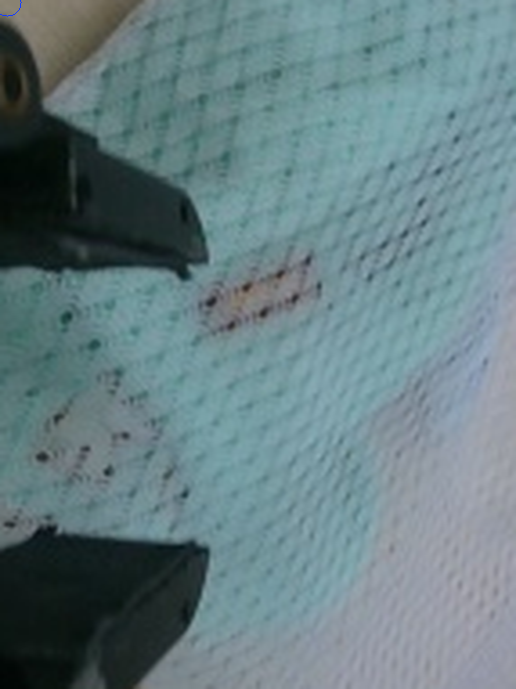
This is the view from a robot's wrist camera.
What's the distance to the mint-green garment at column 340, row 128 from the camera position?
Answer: 17.5cm
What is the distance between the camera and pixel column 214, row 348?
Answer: 18.0cm
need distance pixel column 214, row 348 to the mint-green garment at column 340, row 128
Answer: 5.7cm
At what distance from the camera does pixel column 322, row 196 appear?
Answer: 18.2cm
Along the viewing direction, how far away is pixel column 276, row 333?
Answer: 19.0cm
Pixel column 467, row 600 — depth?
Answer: 26.1cm
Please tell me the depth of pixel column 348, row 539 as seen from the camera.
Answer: 22.2cm
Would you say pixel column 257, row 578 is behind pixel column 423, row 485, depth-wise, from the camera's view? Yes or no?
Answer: no
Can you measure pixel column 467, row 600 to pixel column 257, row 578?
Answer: 9.3cm
